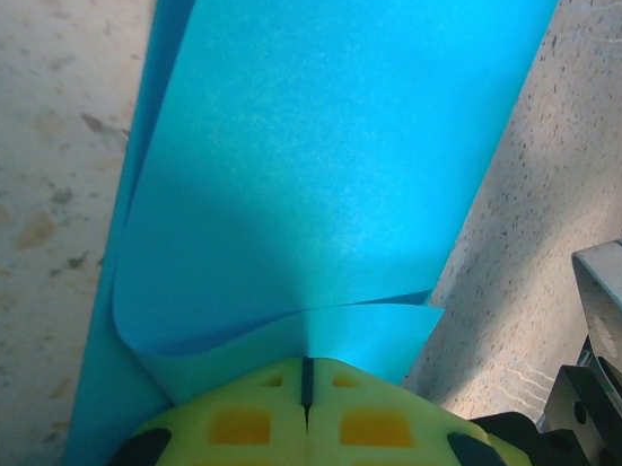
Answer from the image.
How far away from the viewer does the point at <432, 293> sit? About 13.7 centimetres.
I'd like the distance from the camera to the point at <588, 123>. About 21.2 centimetres.
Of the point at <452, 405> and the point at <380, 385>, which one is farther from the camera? The point at <452, 405>.
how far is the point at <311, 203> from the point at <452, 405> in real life About 15.0 centimetres.
